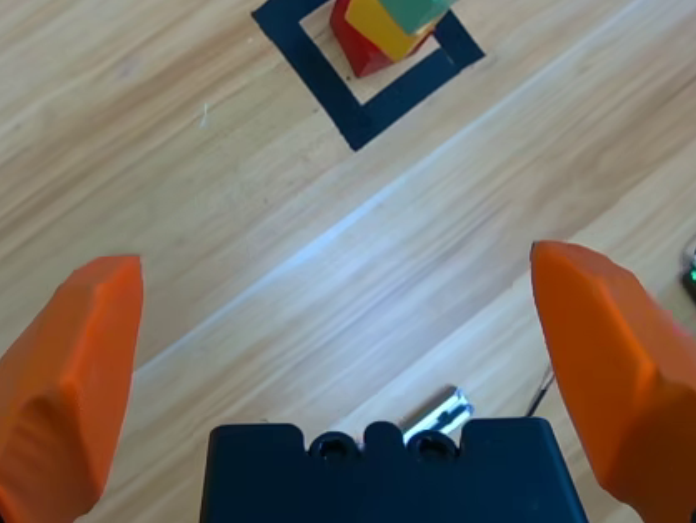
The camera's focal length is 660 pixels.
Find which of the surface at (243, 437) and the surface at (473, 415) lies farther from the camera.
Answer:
surface at (473, 415)
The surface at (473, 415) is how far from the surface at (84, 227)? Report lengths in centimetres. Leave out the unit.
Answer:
24.8
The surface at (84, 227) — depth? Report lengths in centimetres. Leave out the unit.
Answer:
35.9
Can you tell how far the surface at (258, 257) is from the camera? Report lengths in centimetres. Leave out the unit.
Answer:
37.4
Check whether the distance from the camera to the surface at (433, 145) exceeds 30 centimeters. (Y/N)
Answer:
Y
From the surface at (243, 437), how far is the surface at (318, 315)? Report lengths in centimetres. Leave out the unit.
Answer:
29.7
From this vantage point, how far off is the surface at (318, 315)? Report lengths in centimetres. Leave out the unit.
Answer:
37.8
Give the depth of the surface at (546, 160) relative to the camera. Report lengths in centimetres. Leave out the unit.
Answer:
40.4
